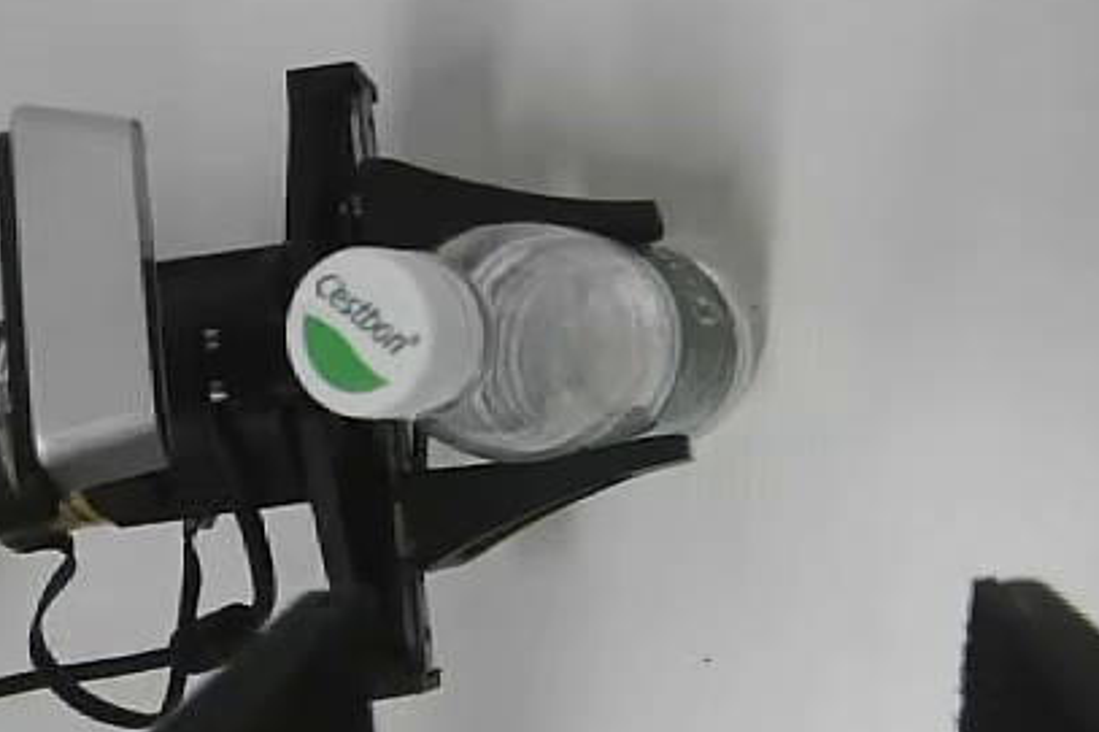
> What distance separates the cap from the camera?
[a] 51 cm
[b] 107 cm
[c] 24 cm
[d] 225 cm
c
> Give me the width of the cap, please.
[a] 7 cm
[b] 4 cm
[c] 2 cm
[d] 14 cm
b
